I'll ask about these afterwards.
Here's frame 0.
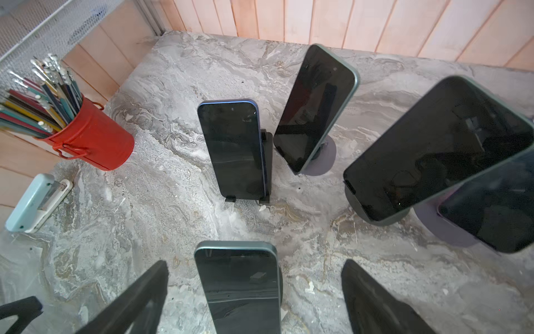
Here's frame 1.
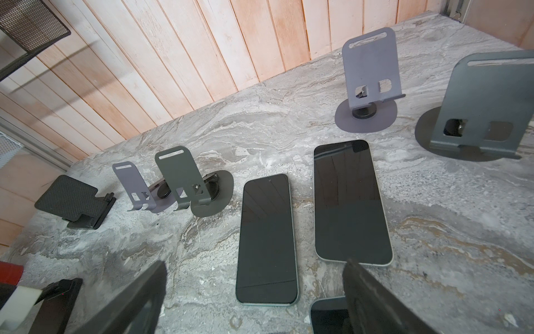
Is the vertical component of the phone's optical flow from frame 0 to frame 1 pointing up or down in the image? down
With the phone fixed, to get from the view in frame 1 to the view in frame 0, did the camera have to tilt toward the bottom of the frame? yes
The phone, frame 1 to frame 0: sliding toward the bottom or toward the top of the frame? toward the top
